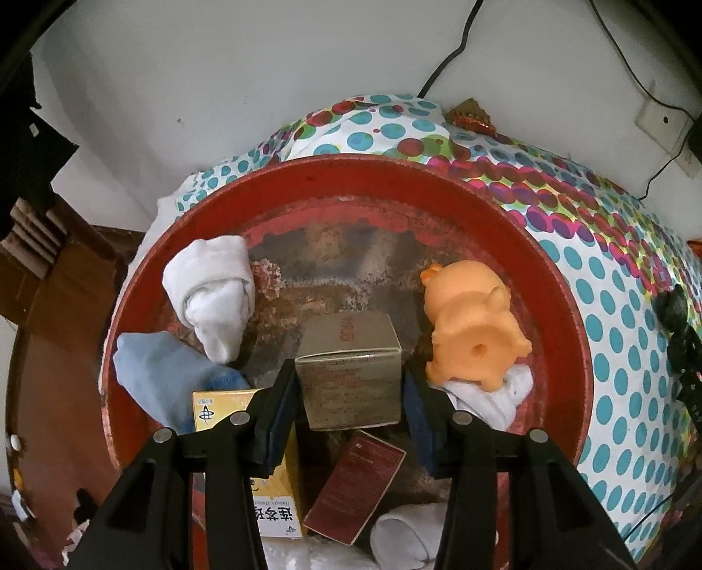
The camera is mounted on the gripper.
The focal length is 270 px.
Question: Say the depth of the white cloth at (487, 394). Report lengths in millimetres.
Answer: 121mm

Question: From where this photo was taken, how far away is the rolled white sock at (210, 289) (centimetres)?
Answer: 14.0cm

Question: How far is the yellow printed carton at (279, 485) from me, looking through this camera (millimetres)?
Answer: 107mm

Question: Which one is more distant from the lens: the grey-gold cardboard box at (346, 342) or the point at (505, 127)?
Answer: the point at (505, 127)

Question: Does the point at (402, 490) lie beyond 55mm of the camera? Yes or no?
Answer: yes

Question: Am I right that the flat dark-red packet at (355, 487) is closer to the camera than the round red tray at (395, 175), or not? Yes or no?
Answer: yes

